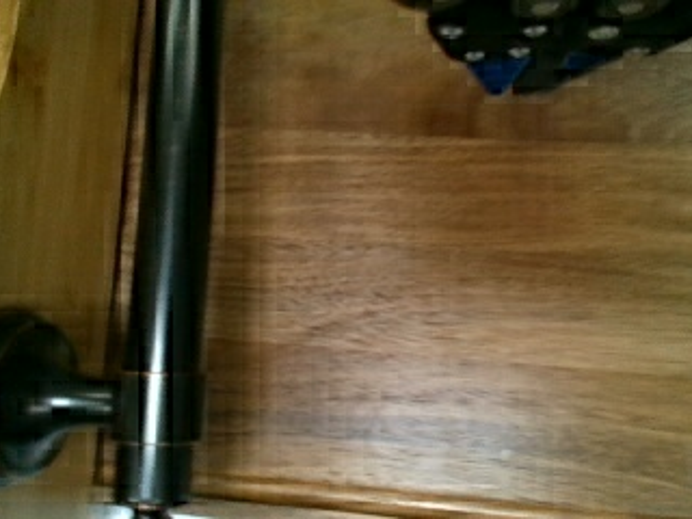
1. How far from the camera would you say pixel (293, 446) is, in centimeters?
25.4 centimeters
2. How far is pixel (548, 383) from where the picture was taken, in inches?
9.6 inches
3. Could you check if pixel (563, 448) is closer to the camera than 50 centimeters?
yes
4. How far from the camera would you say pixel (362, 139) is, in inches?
10.6 inches
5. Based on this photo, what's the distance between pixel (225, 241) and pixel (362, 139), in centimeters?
6.8 centimeters
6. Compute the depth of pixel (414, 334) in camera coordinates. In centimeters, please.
25.3 centimeters
